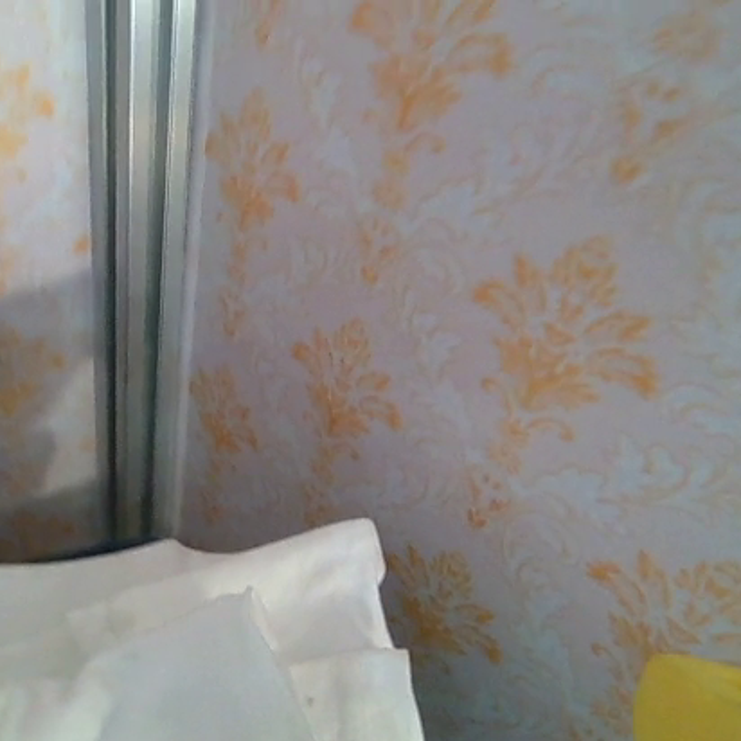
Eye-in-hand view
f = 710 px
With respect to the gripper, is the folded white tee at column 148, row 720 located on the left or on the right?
Left, judging by the image.
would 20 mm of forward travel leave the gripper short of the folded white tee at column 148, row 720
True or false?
true
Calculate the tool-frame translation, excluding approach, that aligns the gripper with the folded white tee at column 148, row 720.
It's 34 mm to the left and 71 mm down.
